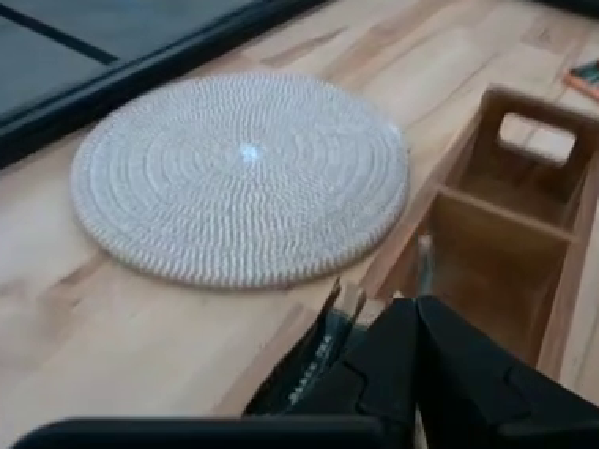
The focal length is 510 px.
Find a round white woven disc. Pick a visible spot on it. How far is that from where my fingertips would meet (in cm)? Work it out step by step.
Where the fingertips would meet: pixel (417, 322), depth ≈ 11.0 cm
Round white woven disc: pixel (238, 180), depth ≈ 29.2 cm
Forward = object depth - fingertip depth = 29.2 - 11.0 = 18.2 cm
Right of the fingertips ≈ -8.5 cm
Down from the fingertips ≈ -4.9 cm
Distance = √(forward² + right² + down²) = √(18.2² + (-8.5)² + (-4.9)²) = 20.7 cm
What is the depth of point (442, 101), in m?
0.387
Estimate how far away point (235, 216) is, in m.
0.272
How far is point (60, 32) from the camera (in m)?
1.989
